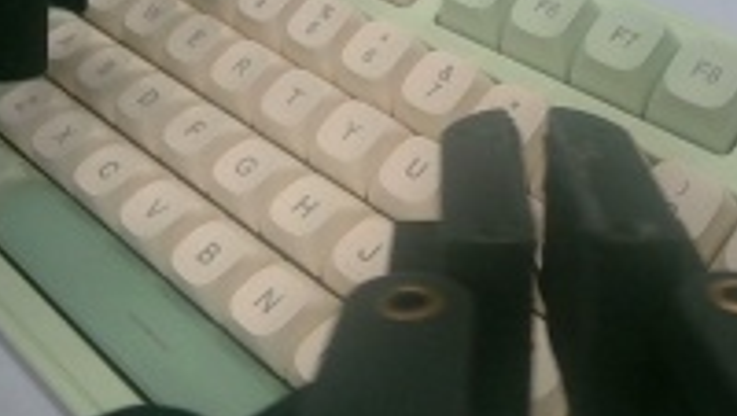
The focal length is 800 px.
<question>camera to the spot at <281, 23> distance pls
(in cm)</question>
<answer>19.7 centimetres</answer>
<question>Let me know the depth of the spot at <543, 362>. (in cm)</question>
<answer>11.9 centimetres</answer>
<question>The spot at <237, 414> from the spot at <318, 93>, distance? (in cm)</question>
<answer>7.2 centimetres</answer>
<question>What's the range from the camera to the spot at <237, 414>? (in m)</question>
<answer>0.145 metres</answer>
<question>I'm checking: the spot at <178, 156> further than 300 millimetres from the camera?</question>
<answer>No</answer>
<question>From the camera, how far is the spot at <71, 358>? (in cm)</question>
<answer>17.0 centimetres</answer>
